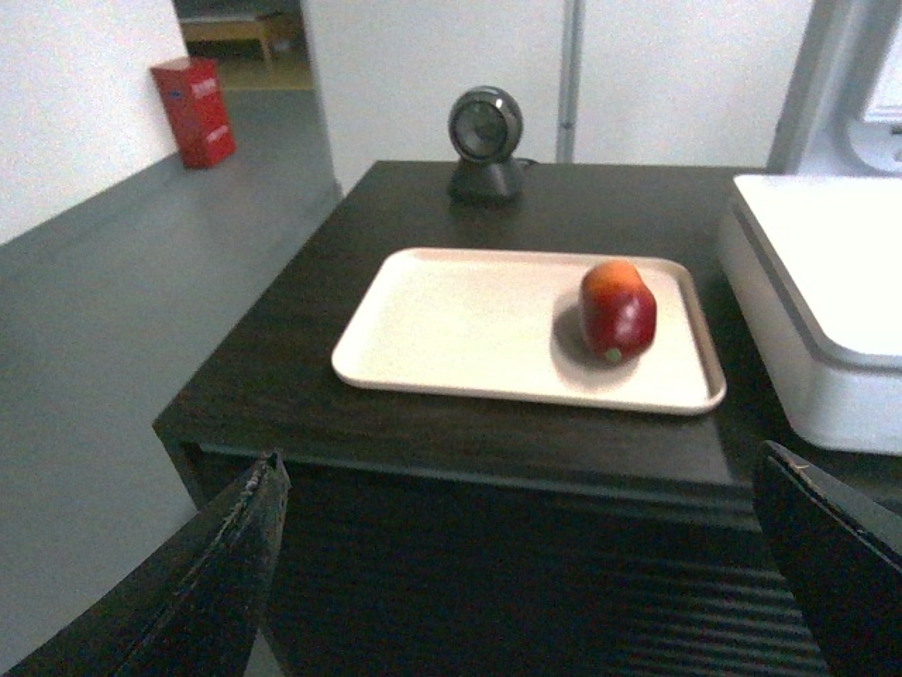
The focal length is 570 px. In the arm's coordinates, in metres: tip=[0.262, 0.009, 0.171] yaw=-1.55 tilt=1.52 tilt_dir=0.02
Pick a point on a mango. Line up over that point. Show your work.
Mango: at (618, 308)
Spot straight below the gripper: below the picture
Error right in the picture ≈ 0.104 m
Error up in the picture ≈ 0.303 m
Picture right, in the arm's axes = (cos(yaw), sin(yaw)) = (cos(-1.55), sin(-1.55)) = (0.021, -1.000)
Picture up, in the arm's axes = (-sin(yaw), cos(yaw)) = (1.000, 0.021)
Move = error right × picture right + error up × picture up = 0.104 × (0.021, -1.000) + 0.303 × (1.000, 0.021) = (0.305, -0.098) m
Goal = tip + move = (0.262, 0.009) + (0.305, -0.098) = (0.567, -0.089) m
Length of the move = √(0.305² + (-0.098)²) = 0.320 m
Lined up before moving (within 0.02 m)? 0.320 ≥ 0.02, so no
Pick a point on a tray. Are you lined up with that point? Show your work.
Tray: at (464, 318)
Spot straight below the gripper: below the picture
Error right in the picture ≈ -0.013 m
Error up in the picture ≈ 0.377 m
Picture right, in the arm's axes = (cos(yaw), sin(yaw)) = (cos(-1.55), sin(-1.55)) = (0.021, -1.000)
Picture up, in the arm's axes = (-sin(yaw), cos(yaw)) = (1.000, 0.021)
Move = error right × picture right + error up × picture up = -0.013 × (0.021, -1.000) + 0.377 × (1.000, 0.021) = (0.377, 0.021) m
Goal = tip + move = (0.262, 0.009) + (0.377, 0.021) = (0.639, 0.030) m
Length of the move = √(0.377² + 0.021²) = 0.378 m
Lined up (within 0.02 m)? 0.378 ≥ 0.02, so no
